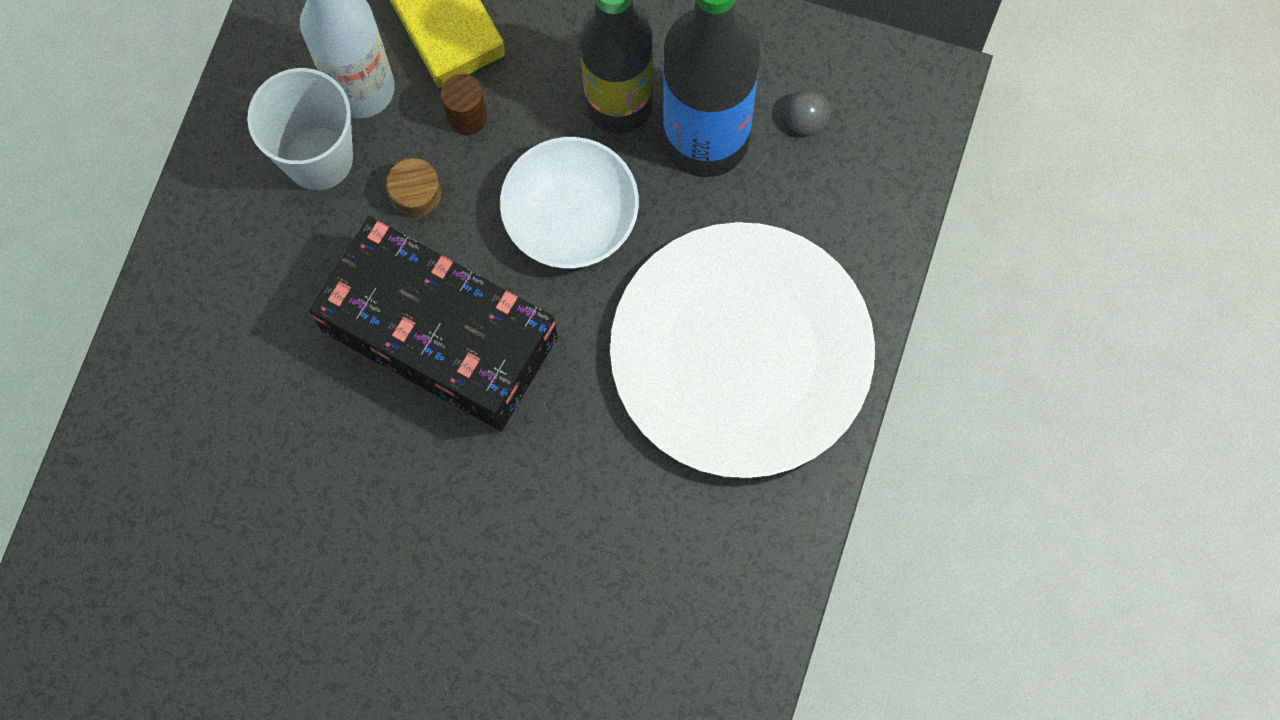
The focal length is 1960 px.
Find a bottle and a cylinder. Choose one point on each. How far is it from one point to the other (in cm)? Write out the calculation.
Bottle: pixel (709, 88), depth ~ 152.9 cm
Cylinder: pixel (464, 104), depth ~ 167.5 cm
Gap in the image plane ~ 20.4 cm
Depth gap = 167.5 - 152.9 = 14.6 cm
Straight-line distance = sqrt(gap in the image plane**2 + depth gap**2) = sqrt(20.4**2 + 14.6**2) = 25.1 cm
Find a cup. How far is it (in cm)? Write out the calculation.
Location: (304, 126)
Opposite edges: (264, 82), (350, 167)
Size in pixels = sqrt((350 - 264)**2 + (167 - 82)**2) = 121 px
True size ~ 10.2 cm
Depth = focal length * true size / size in pixels = 1960 * 10.2 / 121 = 165.2 cm
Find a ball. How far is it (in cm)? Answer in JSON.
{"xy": [807, 111], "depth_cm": 168.8}
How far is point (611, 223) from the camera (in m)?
1.697
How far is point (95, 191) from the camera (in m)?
2.429
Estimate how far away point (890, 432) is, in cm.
234.1
